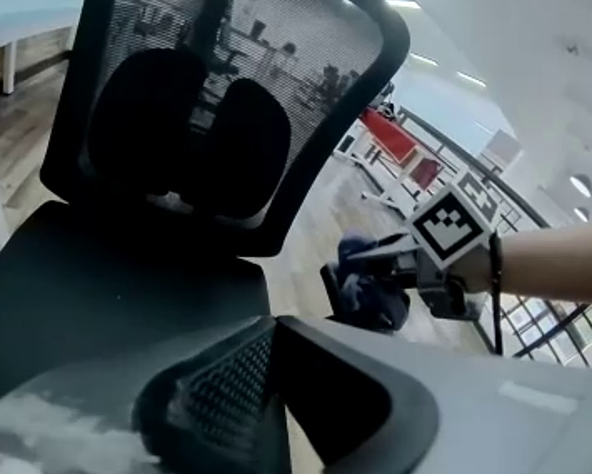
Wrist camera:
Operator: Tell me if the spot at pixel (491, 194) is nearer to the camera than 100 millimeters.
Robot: no
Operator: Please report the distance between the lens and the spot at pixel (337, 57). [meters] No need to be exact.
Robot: 0.34 meters
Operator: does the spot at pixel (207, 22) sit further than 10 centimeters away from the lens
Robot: yes
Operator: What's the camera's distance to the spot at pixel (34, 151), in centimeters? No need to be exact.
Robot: 79 centimeters
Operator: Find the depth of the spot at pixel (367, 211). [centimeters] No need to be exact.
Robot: 236 centimeters
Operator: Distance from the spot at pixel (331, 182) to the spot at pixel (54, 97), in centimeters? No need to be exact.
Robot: 234 centimeters
